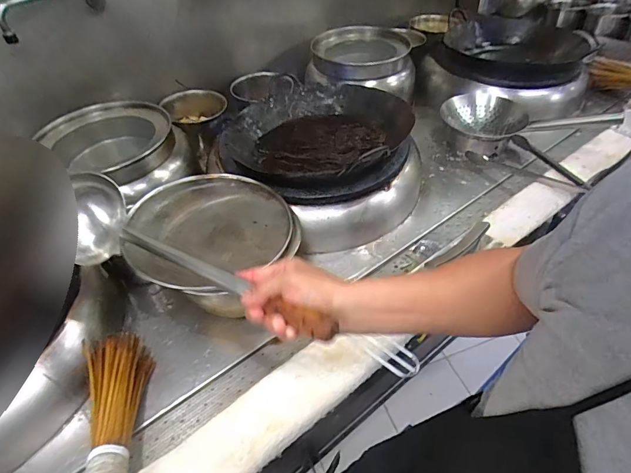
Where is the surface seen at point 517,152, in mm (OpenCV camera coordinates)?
(552, -230, 1055)

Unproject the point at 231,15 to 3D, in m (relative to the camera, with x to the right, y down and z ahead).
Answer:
(-0.290, -0.765, 1.335)

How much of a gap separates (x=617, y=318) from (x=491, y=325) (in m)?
0.236

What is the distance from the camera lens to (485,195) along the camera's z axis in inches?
38.04

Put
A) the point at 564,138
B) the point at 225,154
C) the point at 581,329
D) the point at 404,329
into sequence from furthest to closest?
the point at 564,138, the point at 225,154, the point at 404,329, the point at 581,329

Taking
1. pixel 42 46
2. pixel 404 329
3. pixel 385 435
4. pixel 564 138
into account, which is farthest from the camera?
pixel 385 435

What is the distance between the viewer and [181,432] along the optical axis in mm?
608

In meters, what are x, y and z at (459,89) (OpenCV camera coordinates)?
(0.452, -0.463, 1.214)

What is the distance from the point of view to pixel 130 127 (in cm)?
98.2

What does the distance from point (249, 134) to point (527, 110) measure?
810 millimetres

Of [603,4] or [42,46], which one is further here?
[603,4]

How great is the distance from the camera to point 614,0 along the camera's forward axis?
134.9 cm

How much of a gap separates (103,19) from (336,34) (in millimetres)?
716

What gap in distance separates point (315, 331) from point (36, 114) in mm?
1078

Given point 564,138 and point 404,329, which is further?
point 564,138

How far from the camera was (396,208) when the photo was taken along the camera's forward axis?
0.906 meters

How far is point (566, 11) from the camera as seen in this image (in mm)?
1364

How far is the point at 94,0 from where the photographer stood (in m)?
0.968

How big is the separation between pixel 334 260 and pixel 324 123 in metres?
0.392

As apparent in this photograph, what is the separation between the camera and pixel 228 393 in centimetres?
65.1

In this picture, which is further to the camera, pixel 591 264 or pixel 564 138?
pixel 564 138

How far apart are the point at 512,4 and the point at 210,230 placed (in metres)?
1.436

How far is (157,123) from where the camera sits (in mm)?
982
